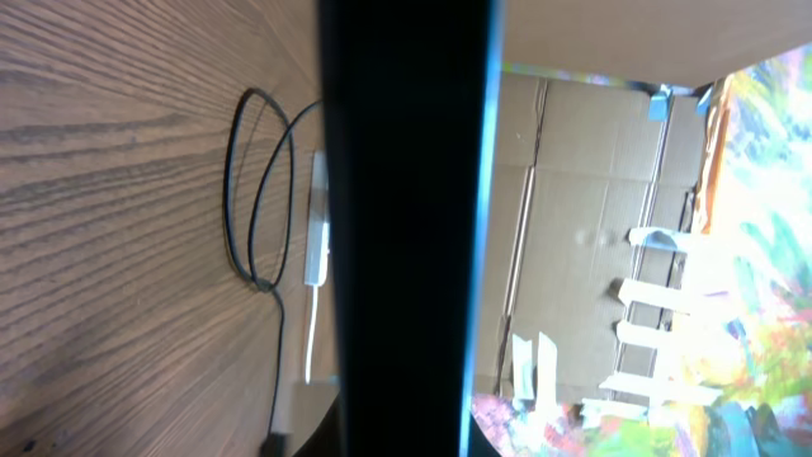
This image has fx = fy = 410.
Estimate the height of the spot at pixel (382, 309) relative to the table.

14.0 centimeters

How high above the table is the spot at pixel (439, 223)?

14.6 centimeters

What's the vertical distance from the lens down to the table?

14.2 centimeters

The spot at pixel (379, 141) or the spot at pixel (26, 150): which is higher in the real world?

the spot at pixel (379, 141)

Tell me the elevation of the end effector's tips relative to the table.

14.5 centimeters

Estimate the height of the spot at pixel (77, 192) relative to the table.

0.0 centimeters

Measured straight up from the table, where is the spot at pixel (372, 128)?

13.7 centimeters

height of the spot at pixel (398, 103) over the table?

14.0 centimeters

